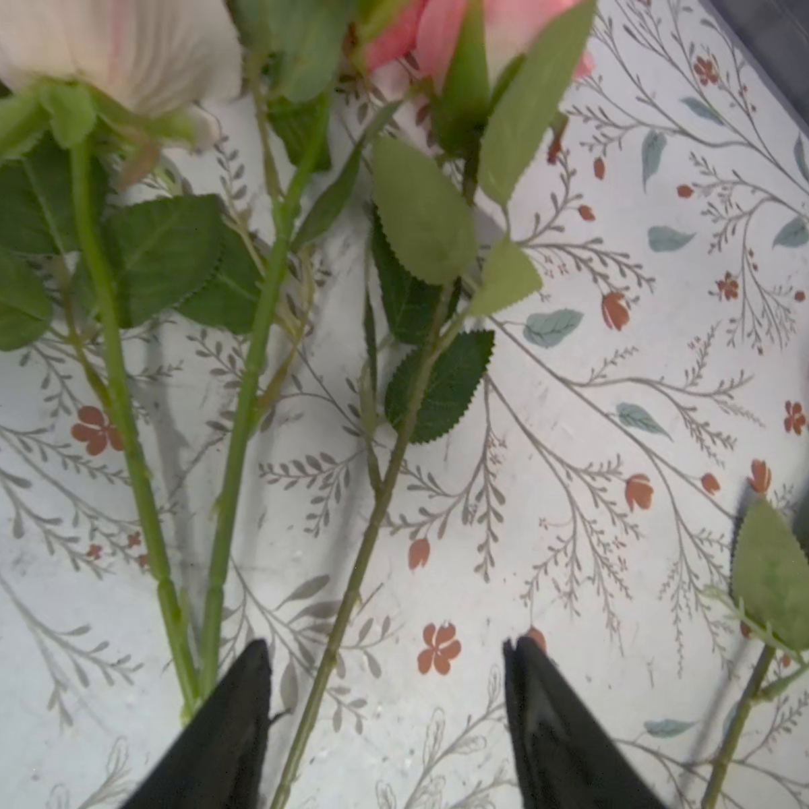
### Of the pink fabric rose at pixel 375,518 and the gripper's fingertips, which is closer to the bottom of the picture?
the gripper's fingertips

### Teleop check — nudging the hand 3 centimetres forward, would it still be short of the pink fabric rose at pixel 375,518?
yes

